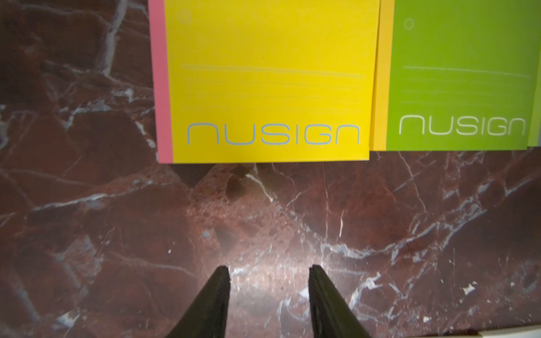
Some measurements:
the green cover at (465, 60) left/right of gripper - Right
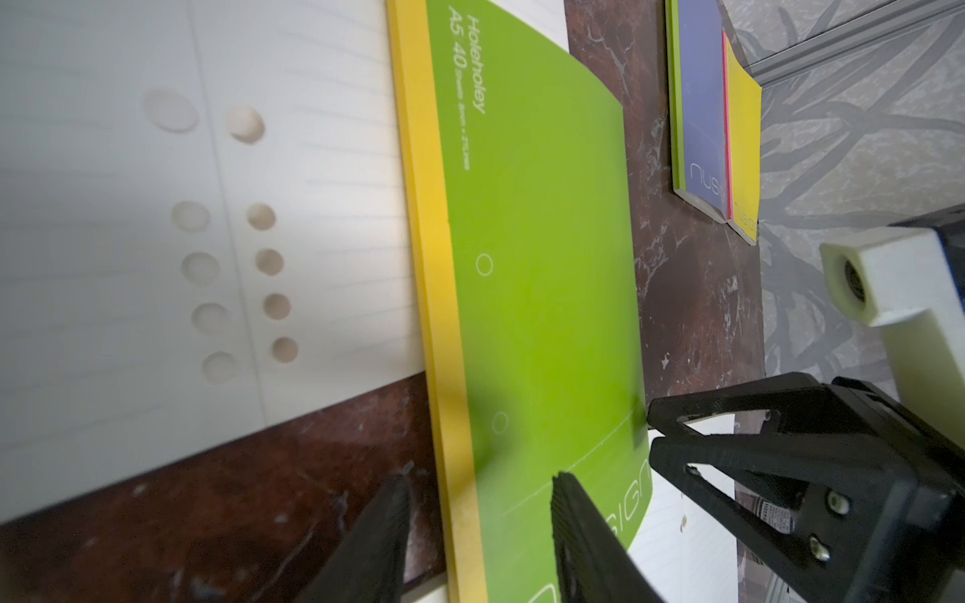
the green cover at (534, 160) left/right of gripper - Right
